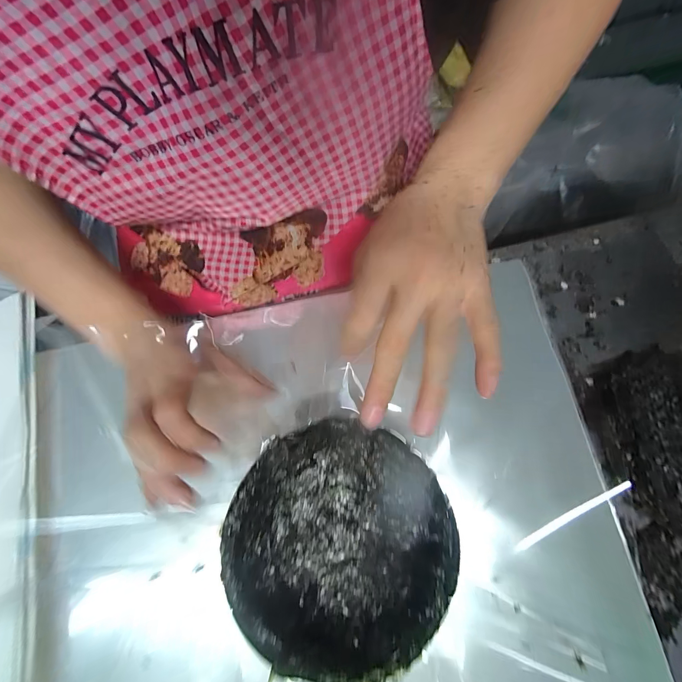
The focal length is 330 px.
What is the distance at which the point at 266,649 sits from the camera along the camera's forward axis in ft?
0.752

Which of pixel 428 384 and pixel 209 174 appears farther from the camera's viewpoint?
pixel 209 174

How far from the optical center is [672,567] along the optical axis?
0.294 m

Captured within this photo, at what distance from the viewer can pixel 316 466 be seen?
29.0 cm

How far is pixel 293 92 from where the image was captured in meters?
0.186

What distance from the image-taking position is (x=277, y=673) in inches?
8.62

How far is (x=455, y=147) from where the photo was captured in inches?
8.59

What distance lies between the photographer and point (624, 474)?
0.297 m

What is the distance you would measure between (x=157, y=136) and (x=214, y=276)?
138 mm

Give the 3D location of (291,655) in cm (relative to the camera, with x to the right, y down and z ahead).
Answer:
(-3.6, 23.0, 22.8)

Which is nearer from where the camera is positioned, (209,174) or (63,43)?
(63,43)

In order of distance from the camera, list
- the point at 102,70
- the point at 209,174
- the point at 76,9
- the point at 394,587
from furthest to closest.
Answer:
1. the point at 394,587
2. the point at 209,174
3. the point at 102,70
4. the point at 76,9

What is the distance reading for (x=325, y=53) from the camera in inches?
7.01

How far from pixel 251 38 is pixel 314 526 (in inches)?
12.94

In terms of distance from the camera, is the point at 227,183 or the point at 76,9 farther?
the point at 227,183

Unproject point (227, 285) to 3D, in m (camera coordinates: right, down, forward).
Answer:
(-0.110, -0.052, 0.320)

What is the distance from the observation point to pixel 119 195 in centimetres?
22.6

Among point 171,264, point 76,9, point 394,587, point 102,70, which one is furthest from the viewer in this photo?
point 171,264

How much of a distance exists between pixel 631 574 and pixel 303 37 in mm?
472

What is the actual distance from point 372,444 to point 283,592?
143 mm

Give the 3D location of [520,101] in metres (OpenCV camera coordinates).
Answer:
(0.116, -0.154, 0.221)

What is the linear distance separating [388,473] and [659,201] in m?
0.666

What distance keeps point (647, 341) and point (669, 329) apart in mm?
30
